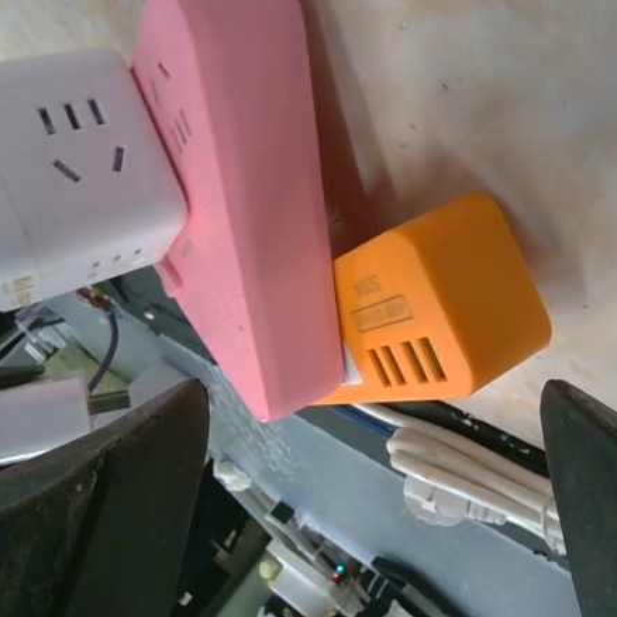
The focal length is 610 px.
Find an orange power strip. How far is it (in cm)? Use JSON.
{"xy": [443, 317], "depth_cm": 15.3}
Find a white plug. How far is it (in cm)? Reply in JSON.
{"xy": [54, 186], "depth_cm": 15.8}
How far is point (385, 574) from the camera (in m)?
0.673
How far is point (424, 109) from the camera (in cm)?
15.9
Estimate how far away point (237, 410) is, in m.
0.566
